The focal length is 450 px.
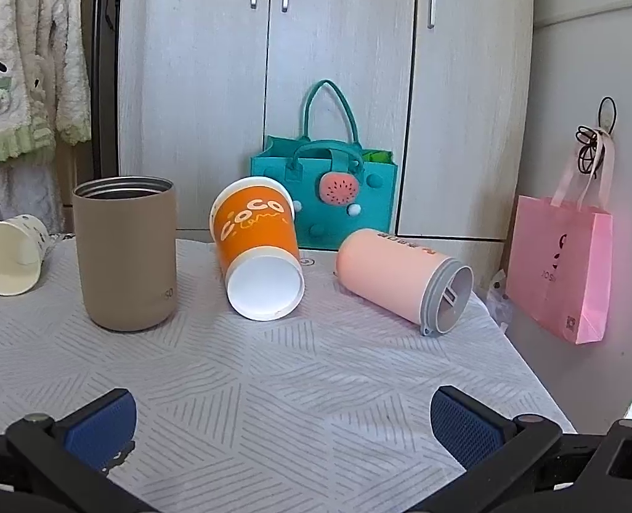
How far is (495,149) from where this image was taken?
3.851ft

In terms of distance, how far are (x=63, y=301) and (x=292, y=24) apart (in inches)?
34.68

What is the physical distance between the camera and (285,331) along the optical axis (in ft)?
1.107

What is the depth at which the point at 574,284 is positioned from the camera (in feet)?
2.708

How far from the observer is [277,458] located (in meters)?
0.217

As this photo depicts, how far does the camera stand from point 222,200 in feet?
1.415

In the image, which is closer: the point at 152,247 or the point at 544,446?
the point at 544,446

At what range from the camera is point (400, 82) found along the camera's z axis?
1.070 meters

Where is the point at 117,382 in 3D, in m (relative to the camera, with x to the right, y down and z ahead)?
(-0.123, 0.077, 0.258)

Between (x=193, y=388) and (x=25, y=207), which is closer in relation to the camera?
(x=193, y=388)

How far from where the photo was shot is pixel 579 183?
88.2cm

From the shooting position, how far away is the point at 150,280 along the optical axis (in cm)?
30.6

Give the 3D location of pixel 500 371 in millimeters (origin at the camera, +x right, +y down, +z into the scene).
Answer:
(138, 83, 313)

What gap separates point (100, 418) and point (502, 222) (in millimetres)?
1315

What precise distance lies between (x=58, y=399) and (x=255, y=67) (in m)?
0.937

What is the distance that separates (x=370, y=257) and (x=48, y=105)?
0.875 meters

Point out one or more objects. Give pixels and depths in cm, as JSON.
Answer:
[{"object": "pink tumbler", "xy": [405, 281], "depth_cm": 35.5}, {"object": "pink bag", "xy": [560, 271], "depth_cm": 88.6}, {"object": "orange cup", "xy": [258, 257], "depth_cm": 33.2}, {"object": "tan tumbler", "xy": [125, 253], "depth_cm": 29.0}, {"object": "wardrobe", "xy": [326, 43], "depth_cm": 101.0}, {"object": "cream paper cup", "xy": [8, 257], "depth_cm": 34.2}]

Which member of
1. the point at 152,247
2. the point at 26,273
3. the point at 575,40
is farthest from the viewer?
the point at 575,40
